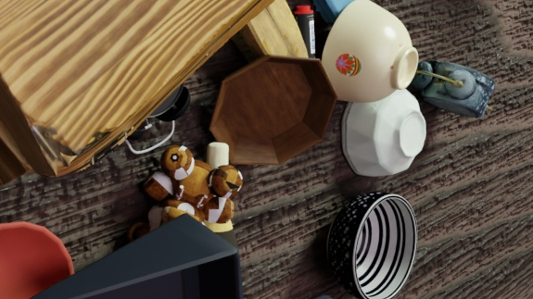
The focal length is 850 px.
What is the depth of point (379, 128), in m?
0.963
